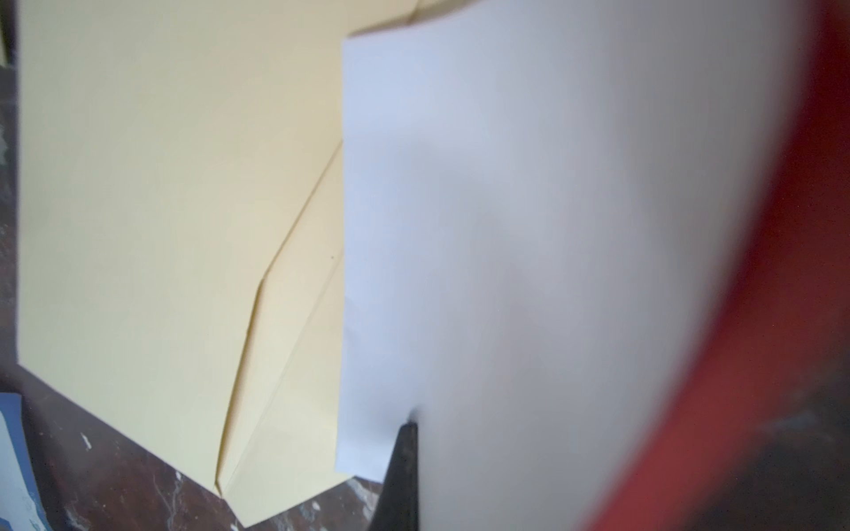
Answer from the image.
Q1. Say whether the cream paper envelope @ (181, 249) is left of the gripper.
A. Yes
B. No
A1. A

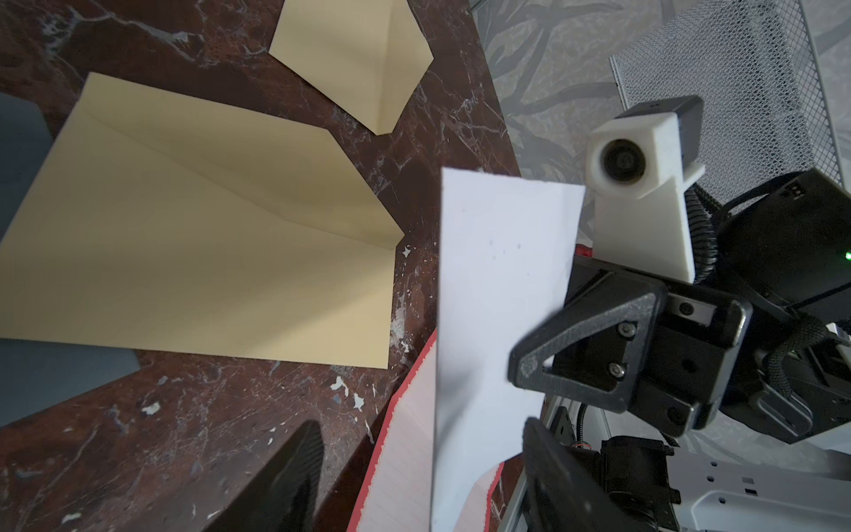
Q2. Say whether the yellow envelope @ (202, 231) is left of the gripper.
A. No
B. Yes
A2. B

